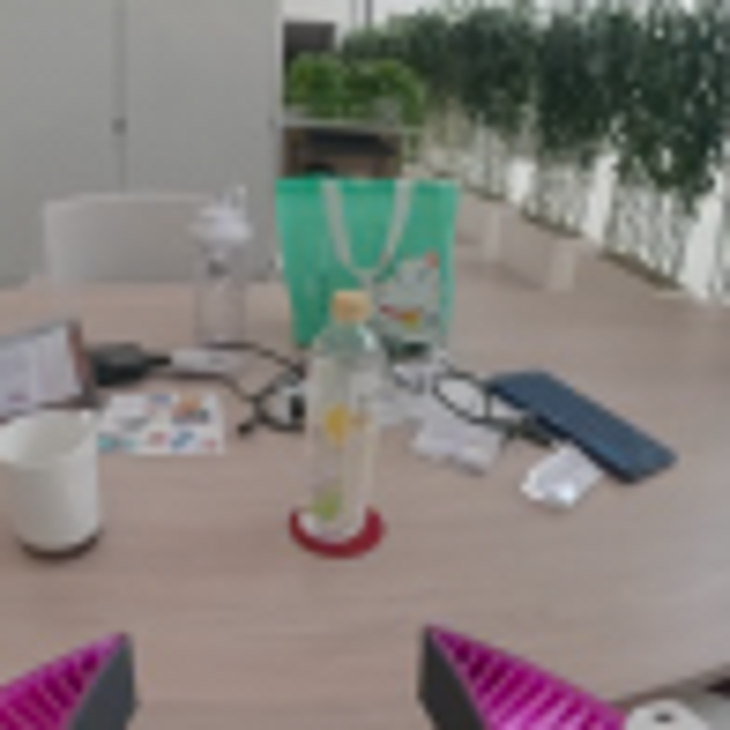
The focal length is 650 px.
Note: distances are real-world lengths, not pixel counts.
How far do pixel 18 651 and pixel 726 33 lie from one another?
11.111ft

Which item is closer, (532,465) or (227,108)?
(532,465)

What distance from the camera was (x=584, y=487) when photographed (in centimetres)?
68.1

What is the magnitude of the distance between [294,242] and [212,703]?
67.3 centimetres

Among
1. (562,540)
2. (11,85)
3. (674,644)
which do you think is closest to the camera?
(674,644)

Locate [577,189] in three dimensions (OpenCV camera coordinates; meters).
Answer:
(1.390, -1.123, 3.951)

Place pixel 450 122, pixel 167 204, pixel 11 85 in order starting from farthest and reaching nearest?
pixel 450 122, pixel 11 85, pixel 167 204

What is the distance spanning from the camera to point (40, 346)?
813 millimetres

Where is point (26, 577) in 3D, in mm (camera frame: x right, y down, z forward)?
(-283, 180, 478)

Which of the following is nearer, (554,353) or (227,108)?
(554,353)

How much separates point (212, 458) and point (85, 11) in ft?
9.51

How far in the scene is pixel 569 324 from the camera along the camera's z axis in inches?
47.77

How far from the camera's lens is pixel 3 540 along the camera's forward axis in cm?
51.6

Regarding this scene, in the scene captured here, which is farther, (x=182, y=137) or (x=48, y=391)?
(x=182, y=137)

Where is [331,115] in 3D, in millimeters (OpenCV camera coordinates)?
(-143, -1280, 3176)

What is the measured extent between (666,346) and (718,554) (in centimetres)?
64.3

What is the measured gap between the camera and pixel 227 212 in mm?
888

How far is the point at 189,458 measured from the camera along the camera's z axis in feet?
2.23

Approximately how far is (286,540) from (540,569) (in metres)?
0.23

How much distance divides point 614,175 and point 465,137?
1885 millimetres

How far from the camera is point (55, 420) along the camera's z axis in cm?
52.3

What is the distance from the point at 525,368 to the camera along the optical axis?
98.4 cm

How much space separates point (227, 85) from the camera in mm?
2946
